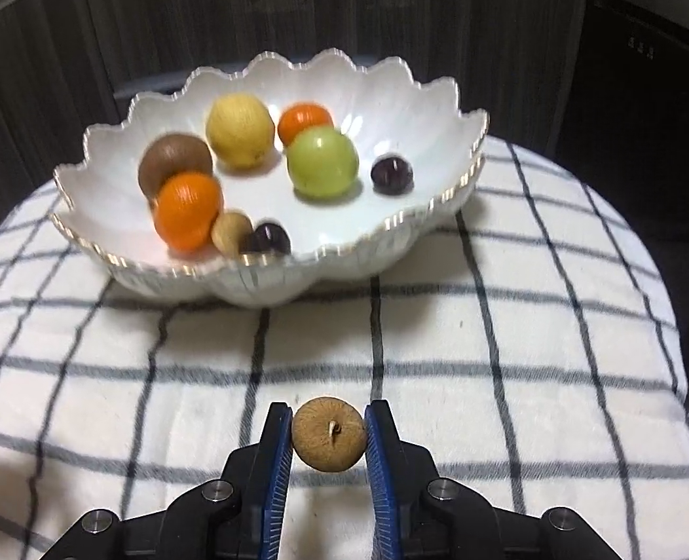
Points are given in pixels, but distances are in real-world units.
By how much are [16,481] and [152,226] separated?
193mm

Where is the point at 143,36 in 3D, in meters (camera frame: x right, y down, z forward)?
(-0.409, -0.520, 0.657)

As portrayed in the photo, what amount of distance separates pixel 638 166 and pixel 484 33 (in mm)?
386

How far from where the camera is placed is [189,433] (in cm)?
17.1

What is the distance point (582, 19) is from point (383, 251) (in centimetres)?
77.5

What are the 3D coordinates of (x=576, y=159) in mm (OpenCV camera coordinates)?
(479, -256, 713)

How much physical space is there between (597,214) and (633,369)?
147 mm

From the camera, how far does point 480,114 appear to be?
0.23 meters

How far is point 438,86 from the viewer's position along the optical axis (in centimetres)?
28.1

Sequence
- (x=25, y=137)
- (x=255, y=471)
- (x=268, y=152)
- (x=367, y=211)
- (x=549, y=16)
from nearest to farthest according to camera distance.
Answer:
(x=255, y=471), (x=367, y=211), (x=268, y=152), (x=549, y=16), (x=25, y=137)

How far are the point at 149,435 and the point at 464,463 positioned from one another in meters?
0.15

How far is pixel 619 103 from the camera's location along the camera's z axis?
523mm

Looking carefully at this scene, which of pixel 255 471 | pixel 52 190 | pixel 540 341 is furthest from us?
pixel 52 190

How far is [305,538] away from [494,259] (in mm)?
194

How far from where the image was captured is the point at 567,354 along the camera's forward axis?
19.6 cm

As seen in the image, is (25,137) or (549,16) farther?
(25,137)

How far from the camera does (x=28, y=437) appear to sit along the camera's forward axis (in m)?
0.16

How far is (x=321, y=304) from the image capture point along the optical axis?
225 mm

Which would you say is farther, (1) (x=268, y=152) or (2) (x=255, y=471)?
(1) (x=268, y=152)

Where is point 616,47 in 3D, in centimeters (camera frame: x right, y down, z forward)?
(46.4, -40.4, 48.5)

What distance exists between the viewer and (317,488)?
15.4 centimetres

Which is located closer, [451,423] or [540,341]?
[451,423]

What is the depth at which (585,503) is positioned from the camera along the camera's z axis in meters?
0.14
